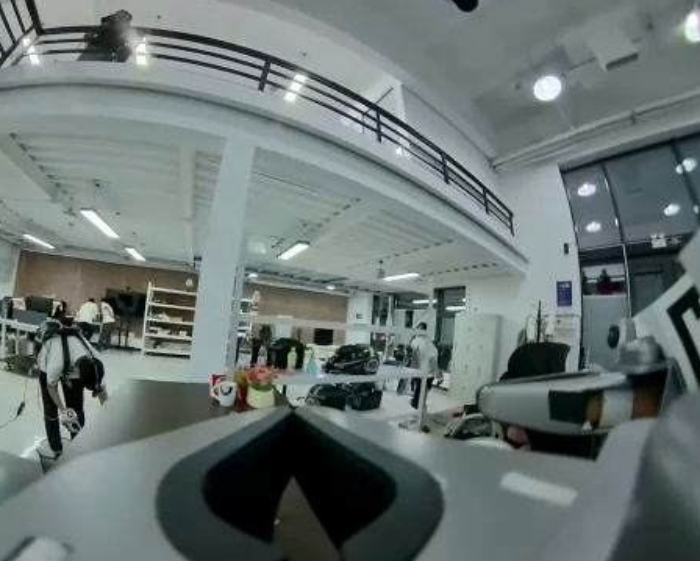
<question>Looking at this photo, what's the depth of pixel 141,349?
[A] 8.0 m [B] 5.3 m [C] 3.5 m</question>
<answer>C</answer>
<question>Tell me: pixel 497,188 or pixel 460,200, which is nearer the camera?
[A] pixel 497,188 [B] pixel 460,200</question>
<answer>B</answer>
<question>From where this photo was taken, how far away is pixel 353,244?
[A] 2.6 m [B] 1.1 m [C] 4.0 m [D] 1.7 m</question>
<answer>C</answer>
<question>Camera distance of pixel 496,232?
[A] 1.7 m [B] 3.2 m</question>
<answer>B</answer>
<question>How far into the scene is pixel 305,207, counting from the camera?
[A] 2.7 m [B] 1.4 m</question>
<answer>A</answer>
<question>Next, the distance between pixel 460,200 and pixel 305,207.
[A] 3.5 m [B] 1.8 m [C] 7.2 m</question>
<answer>B</answer>
